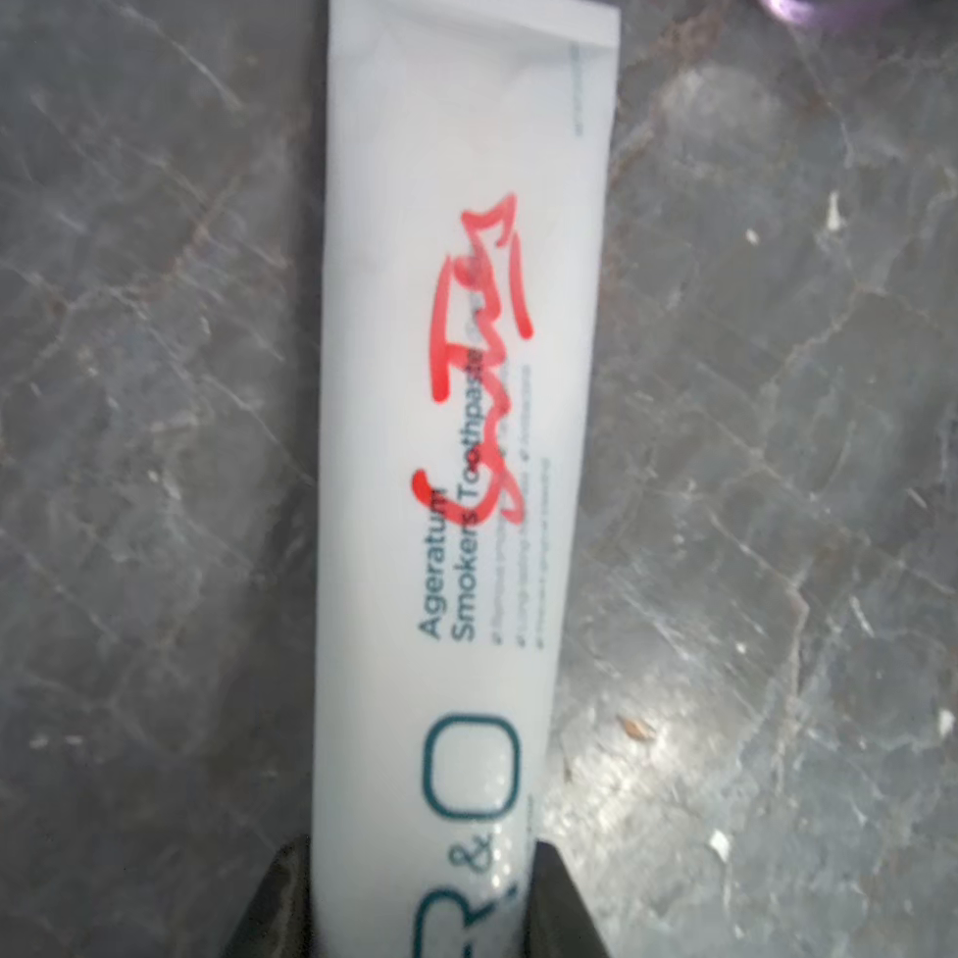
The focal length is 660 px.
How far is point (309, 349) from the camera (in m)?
0.105
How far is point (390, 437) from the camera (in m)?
0.086
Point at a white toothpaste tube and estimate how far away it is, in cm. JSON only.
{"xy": [468, 63], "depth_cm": 10.1}
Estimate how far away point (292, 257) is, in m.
0.105
